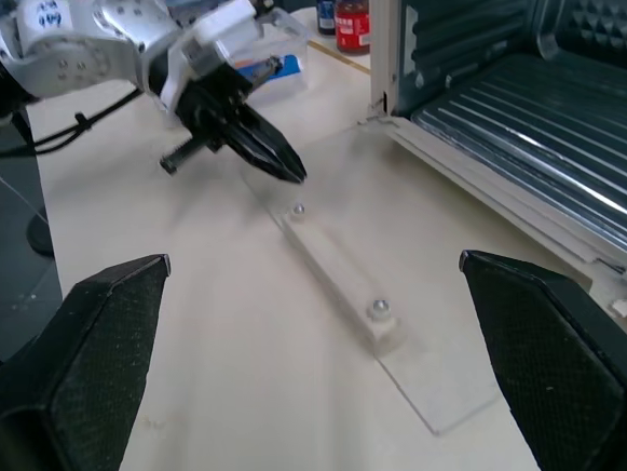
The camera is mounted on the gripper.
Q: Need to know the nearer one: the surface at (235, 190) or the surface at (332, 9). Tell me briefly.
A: The surface at (235, 190), it seems.
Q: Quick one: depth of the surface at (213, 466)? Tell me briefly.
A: About 0.219 m.
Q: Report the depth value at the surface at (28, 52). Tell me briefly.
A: Looks like 0.296 m.
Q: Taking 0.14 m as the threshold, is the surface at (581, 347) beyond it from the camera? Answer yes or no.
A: No.
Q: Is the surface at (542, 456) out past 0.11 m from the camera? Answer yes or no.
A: No.
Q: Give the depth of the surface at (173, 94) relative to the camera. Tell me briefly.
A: I'd say 0.314 m.
